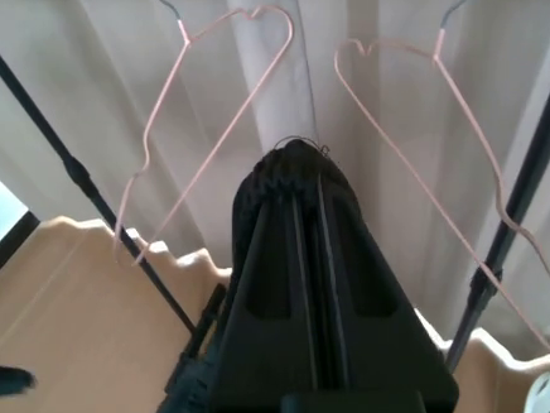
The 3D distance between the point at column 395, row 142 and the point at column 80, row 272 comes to 57.9 inches.
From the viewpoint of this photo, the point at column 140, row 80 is 35.0 inches away.
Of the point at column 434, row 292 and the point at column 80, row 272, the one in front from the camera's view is the point at column 434, row 292.
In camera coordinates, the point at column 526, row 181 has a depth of 15.3 inches.
